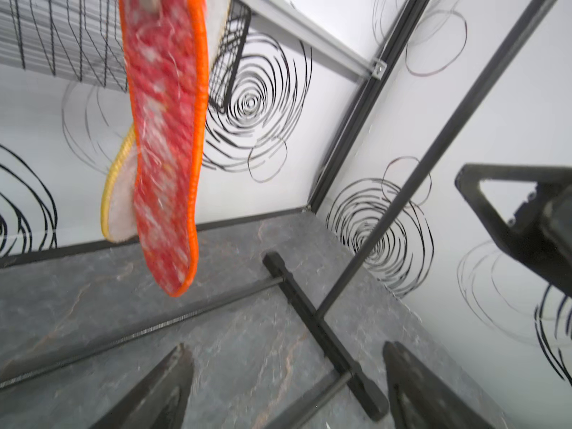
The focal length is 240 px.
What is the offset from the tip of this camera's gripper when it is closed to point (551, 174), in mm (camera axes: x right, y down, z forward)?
(171, -76, 59)

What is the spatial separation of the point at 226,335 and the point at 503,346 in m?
0.559

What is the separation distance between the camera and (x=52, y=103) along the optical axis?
0.304m

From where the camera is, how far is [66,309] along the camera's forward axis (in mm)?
312

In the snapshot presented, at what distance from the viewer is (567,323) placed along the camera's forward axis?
42.0cm

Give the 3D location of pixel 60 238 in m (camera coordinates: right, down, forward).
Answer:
(-0.364, 0.037, 0.388)

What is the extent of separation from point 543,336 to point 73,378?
29.22 inches

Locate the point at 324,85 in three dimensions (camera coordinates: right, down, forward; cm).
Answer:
(9.1, -28.5, 56.7)

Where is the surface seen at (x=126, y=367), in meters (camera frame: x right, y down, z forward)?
(-0.194, 0.174, 0.290)

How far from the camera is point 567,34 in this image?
15.32 inches

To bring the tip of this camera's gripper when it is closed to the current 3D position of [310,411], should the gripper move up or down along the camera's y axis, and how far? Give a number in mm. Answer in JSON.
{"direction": "down", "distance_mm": 194}

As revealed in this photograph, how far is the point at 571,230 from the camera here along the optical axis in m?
0.092

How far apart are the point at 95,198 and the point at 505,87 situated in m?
0.753

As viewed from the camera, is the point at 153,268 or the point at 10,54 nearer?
the point at 153,268

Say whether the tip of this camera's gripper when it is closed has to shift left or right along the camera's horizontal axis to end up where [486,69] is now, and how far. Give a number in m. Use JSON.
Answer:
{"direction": "right", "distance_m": 0.183}

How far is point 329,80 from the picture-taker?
568 mm

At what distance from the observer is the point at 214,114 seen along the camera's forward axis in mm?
447

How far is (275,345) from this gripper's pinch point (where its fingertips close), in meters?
0.322

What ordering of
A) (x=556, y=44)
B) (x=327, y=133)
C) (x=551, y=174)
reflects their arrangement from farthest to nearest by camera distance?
(x=327, y=133), (x=556, y=44), (x=551, y=174)

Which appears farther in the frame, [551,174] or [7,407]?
[7,407]

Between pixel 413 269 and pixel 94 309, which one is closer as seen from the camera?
pixel 94 309

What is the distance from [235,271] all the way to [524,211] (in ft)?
1.343

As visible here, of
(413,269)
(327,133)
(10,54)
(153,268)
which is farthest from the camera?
(327,133)

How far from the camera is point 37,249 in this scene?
37.3 centimetres

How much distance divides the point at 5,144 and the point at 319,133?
58.7 cm

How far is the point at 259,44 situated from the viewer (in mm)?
415

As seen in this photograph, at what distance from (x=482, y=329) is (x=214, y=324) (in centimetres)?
55.7
